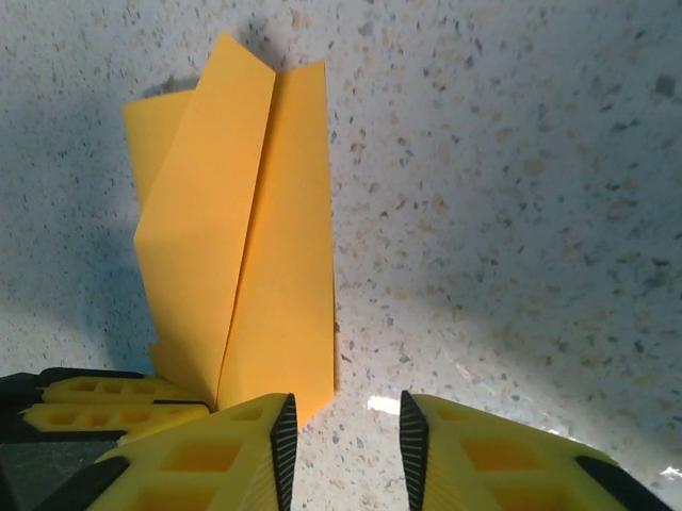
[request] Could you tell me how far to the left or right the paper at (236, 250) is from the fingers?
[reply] Left 41 millimeters.
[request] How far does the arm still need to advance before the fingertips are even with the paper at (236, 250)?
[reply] Approximately 71 millimeters.
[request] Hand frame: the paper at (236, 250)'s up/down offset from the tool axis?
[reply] Up 7 millimeters.
